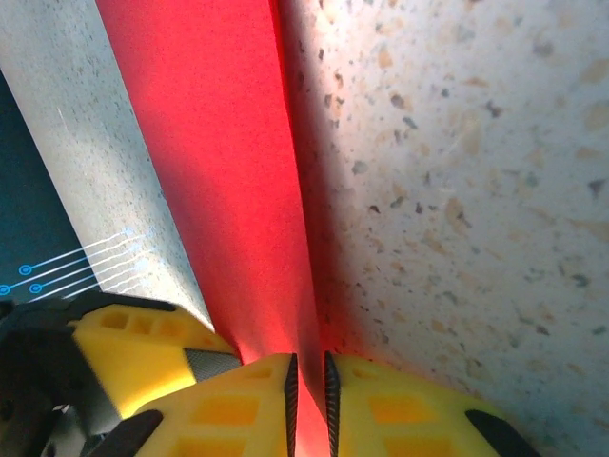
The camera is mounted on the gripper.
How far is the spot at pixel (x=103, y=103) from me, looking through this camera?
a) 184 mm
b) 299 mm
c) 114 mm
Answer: a) 184 mm
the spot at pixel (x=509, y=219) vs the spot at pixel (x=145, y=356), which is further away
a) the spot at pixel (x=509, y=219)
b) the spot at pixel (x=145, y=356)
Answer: b) the spot at pixel (x=145, y=356)
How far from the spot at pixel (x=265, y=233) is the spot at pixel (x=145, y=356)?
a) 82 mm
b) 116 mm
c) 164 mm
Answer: a) 82 mm
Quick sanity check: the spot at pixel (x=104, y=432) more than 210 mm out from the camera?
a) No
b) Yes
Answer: a) No
